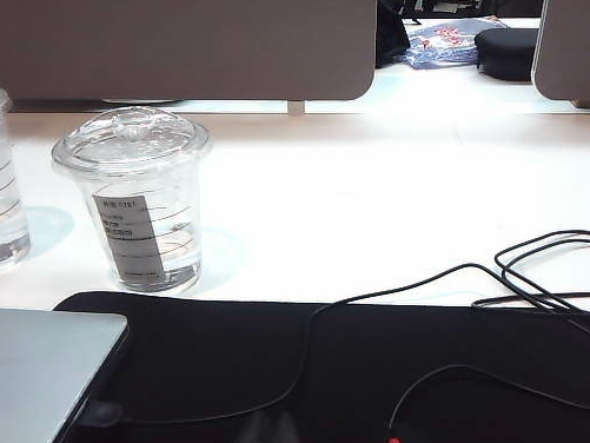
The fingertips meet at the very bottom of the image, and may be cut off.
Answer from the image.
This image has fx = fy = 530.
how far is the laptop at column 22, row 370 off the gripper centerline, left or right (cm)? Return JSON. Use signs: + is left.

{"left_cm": 15.1}

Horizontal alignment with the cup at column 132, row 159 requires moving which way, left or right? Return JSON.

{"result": "left"}

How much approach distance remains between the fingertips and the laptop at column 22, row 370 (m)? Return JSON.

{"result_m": 0.135}

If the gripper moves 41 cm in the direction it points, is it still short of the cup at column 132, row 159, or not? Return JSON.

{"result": false}

